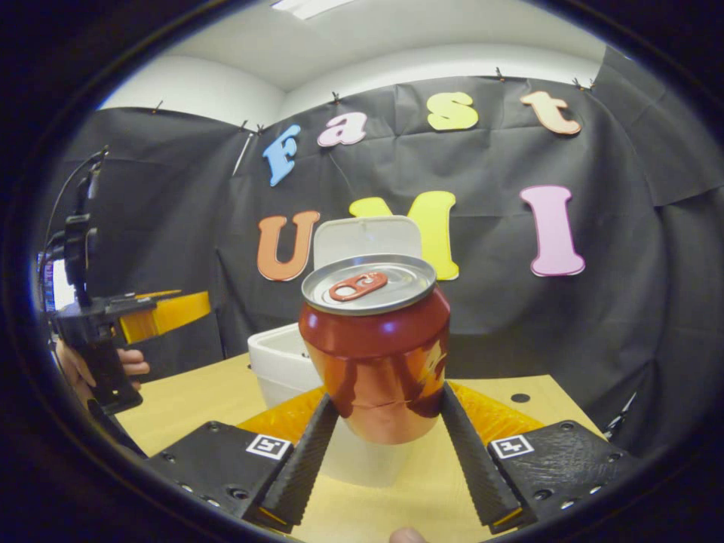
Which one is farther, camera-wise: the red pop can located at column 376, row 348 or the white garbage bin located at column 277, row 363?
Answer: The white garbage bin.
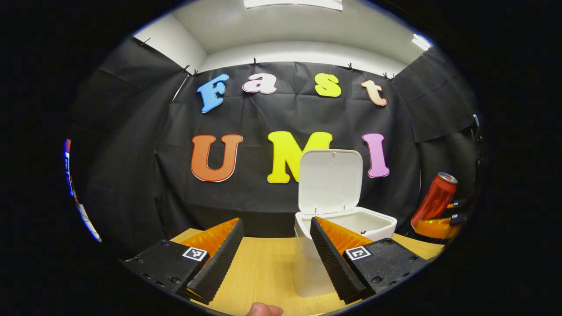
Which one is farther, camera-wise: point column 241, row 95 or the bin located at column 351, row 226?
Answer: Point column 241, row 95.
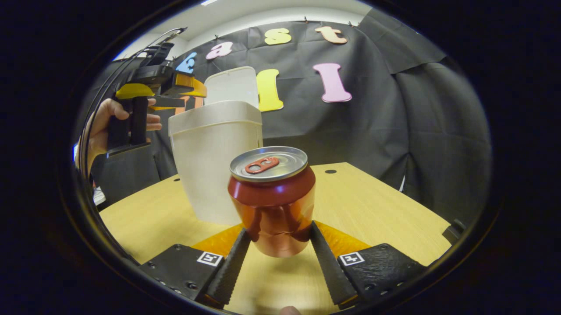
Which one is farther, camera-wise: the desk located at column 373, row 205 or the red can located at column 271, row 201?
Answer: The desk.
